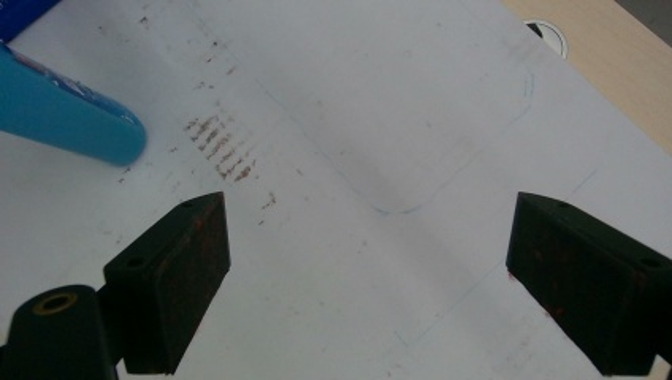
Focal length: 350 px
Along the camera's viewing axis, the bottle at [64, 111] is 8.9 inches out.
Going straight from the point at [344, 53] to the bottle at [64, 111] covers 8.6 inches.
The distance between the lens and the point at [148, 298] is 2.4 inches.
